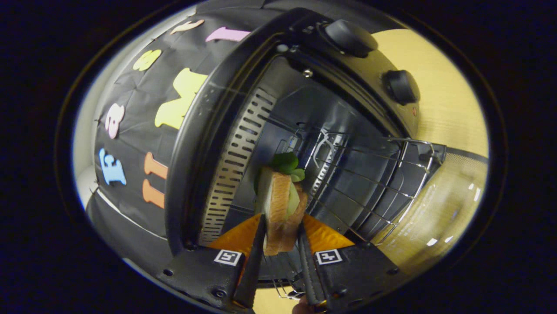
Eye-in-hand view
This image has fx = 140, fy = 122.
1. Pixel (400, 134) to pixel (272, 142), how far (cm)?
~24 centimetres
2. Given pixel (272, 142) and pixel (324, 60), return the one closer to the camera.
Pixel (324, 60), by the look of it.
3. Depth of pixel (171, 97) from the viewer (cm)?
Around 45 centimetres.
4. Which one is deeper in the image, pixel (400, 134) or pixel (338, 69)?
Pixel (400, 134) is further.
